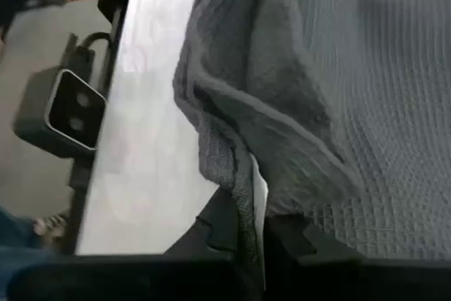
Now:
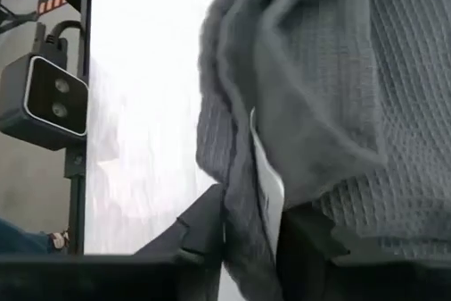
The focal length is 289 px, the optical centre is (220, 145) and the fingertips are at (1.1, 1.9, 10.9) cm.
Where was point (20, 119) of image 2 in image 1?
[38, 129]
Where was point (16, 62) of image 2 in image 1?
[45, 71]
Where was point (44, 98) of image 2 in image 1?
[64, 111]
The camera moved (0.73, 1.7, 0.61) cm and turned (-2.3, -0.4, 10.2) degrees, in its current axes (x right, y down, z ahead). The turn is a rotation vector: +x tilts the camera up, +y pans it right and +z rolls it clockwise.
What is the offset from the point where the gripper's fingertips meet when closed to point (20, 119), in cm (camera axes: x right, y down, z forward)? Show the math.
Same point in image 1: (38, 129)
Lens distortion: small
Without the rotation = (38, 129) rotated by (2.3, 0.4, -10.2) degrees = (40, 150)
Disparity in y = 150 - 119 = 31 px
Pixels from centre = 150 - 145 = 5 px
Depth = (focal length * move down - pixels from centre * move ahead) / disparity = (289 * 1.7 - 5 * 0.61) / 31 = (491.3 - 3.05) / 31 = 488.25 / 31 = 15.8 cm
Right of the camera ≈ -11.1 cm
Down from the camera ≈ -1.5 cm
From the fingertips = (right, down, depth) - fingertips = (-11.1, -1.5, 15.8) - (1.1, 1.9, 10.9) = (-12.2, -3.4, 4.9) cm
Between the fingers? no
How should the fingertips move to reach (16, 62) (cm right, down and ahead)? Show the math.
Same point in image 1: (45, 71)
Lens distortion: small
Without the rotation = (45, 71) rotated by (2.3, 0.4, -10.2) degrees = (35, 91)
Disparity in y = 91 - 62 = 29 px
Pixels from centre = 91 - 145 = -54 px
Depth = (focal length * move down - pixels from centre * move ahead) / disparity = (289 * 1.7 - (-54) * 0.61) / 29 = (491.3 - (-32.94)) / 29 = 524.24 / 29 = 18.1 cm
Right of the camera ≈ -12.9 cm
Down from the camera ≈ -5.3 cm
From the fingertips = (right, down, depth) - fingertips = (-12.9, -5.3, 18.1) - (1.1, 1.9, 10.9) = (-14.0, -7.2, 7.2) cm
Between the fingers? no
